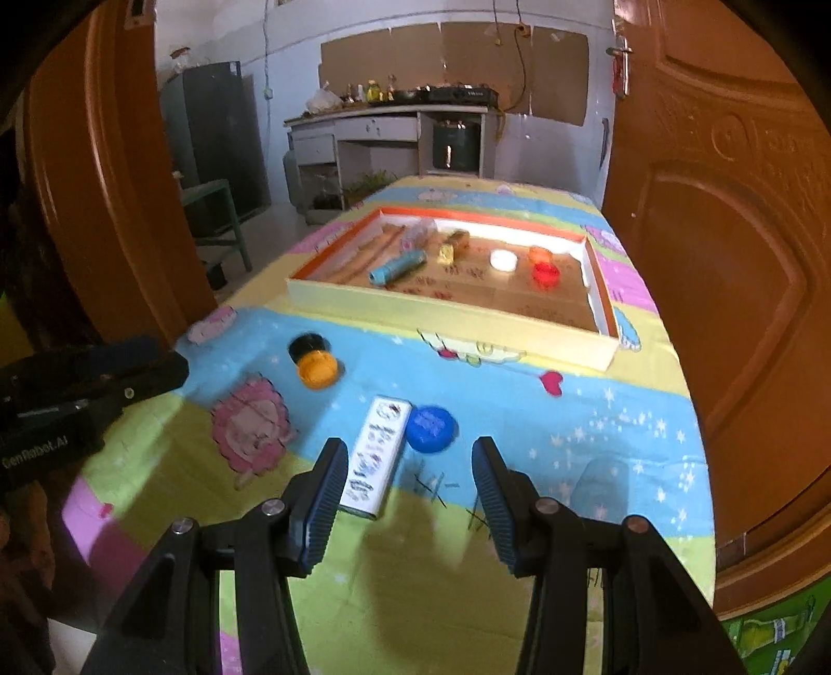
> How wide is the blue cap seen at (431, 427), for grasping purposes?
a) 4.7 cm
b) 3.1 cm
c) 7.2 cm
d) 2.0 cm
b
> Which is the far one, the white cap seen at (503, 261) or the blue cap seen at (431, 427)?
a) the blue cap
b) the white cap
b
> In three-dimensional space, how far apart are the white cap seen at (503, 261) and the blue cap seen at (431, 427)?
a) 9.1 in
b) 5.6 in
a
